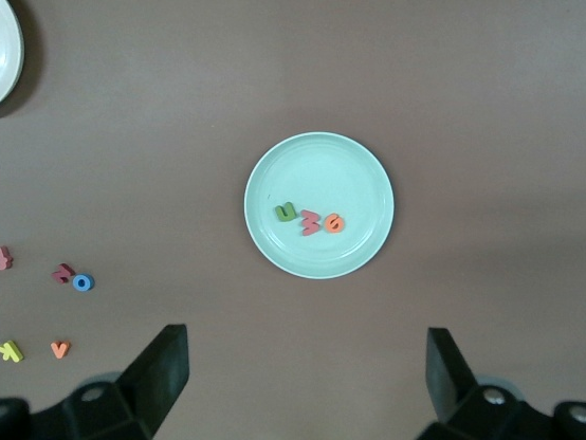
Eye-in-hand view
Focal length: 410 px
true width of the blue plate: 8 in
